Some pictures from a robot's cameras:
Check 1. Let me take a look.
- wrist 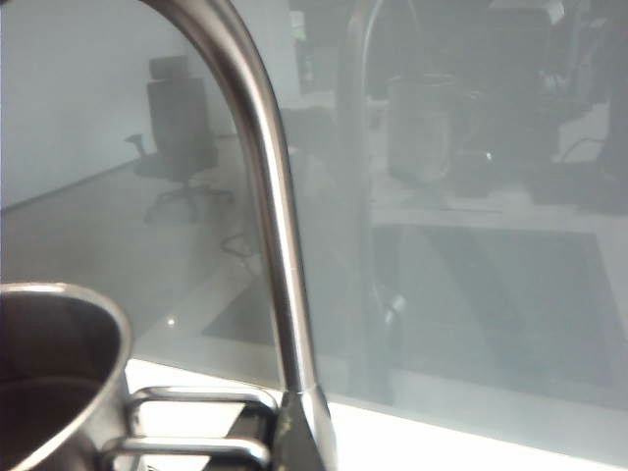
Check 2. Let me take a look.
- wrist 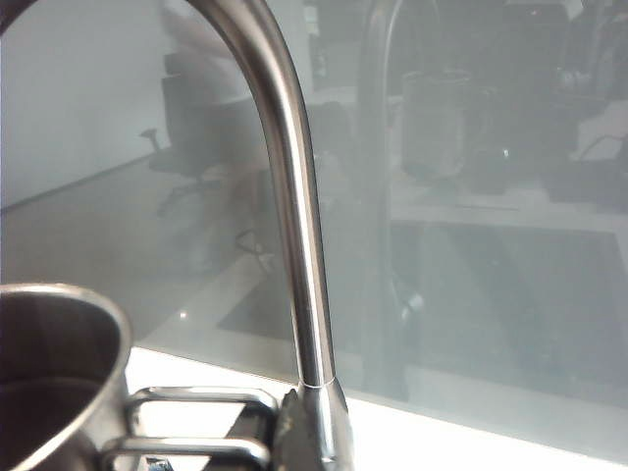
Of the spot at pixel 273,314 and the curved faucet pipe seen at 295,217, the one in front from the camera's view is the curved faucet pipe seen at 295,217.
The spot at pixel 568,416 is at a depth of 31.8 centimetres.
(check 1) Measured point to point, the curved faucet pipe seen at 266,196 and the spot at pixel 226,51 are 7.5 centimetres apart.
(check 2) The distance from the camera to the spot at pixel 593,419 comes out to 31.2 centimetres.
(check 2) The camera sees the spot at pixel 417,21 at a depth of 24.9 centimetres.
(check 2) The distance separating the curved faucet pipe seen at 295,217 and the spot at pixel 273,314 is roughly 16.7 centimetres.
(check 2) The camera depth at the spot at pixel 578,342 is 29.3 centimetres.
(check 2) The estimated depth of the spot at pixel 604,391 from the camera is 30.0 centimetres.
